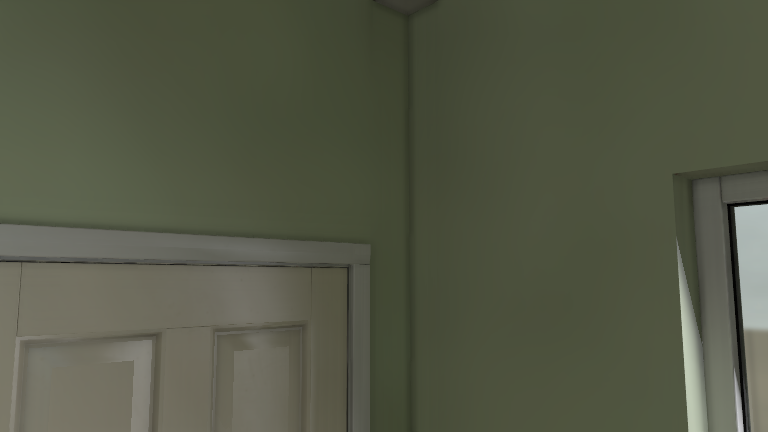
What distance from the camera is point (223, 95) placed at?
46.78 inches

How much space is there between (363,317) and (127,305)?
1.792ft

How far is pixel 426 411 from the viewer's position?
1427 millimetres

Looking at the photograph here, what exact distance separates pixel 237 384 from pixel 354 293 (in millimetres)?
345

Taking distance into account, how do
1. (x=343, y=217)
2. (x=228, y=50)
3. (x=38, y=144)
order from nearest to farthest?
(x=38, y=144) < (x=228, y=50) < (x=343, y=217)

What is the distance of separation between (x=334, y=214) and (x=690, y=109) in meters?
0.773

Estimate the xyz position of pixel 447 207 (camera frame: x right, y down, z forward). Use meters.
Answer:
(0.160, -0.021, 1.426)

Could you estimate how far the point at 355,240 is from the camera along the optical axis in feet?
4.571

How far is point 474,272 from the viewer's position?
1.347 meters

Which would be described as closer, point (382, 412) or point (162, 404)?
point (162, 404)

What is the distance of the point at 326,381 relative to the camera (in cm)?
130.1

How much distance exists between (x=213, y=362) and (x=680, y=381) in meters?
0.873

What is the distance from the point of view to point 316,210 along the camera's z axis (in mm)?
1322

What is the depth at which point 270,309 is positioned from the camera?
48.06 inches

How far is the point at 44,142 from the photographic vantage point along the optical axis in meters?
0.957

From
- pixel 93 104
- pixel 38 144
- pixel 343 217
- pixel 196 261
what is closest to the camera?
pixel 38 144

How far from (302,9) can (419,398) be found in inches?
39.55

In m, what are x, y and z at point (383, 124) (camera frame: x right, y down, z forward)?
(-0.001, -0.241, 1.492)

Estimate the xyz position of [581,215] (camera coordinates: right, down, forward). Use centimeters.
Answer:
(40.2, -0.1, 115.4)

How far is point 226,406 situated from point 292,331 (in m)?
0.210

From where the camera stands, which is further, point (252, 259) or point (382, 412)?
point (382, 412)

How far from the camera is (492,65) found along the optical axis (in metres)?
1.354
